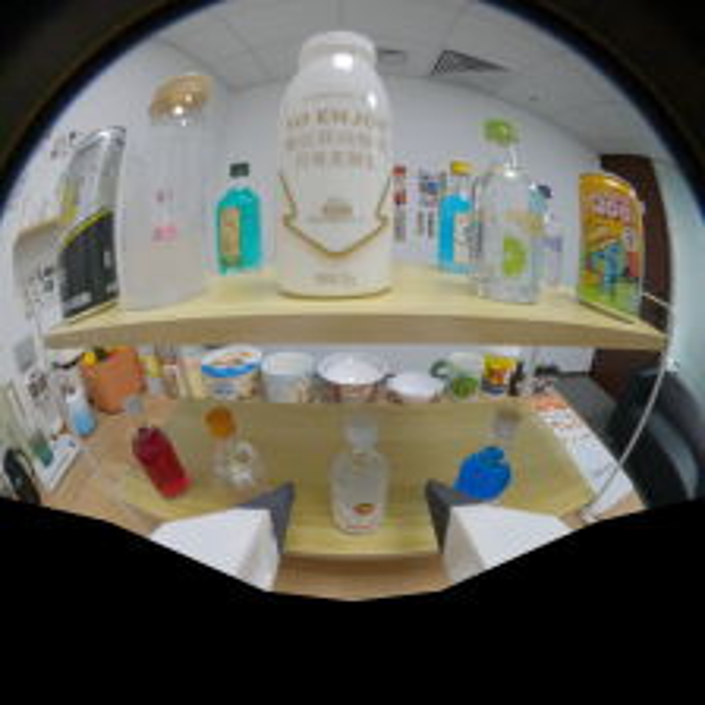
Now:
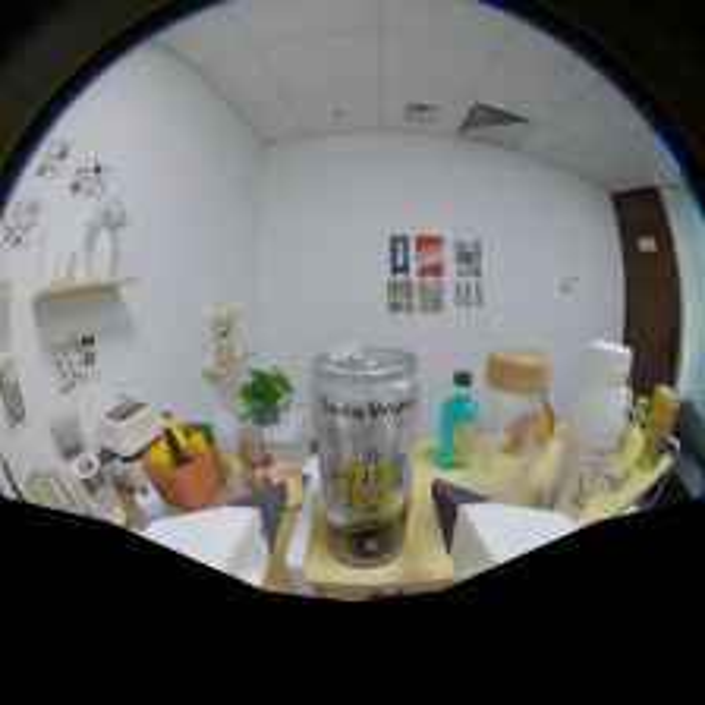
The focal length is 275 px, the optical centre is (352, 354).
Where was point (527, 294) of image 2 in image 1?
hidden
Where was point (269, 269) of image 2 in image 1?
hidden
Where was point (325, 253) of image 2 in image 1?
hidden
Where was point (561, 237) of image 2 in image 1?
[538, 181]
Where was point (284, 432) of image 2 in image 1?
hidden
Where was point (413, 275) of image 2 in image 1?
hidden
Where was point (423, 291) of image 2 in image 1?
hidden
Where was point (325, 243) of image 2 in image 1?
hidden
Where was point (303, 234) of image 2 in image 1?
[263, 167]
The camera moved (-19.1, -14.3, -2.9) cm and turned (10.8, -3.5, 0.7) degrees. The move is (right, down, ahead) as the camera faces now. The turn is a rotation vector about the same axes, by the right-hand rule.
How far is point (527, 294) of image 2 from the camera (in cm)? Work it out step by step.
In image 1: hidden, so can't triangulate
Estimated depth ≈ 179.9 cm
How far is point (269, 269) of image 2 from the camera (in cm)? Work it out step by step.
In image 1: hidden, so can't triangulate
Estimated depth ≈ 189.9 cm
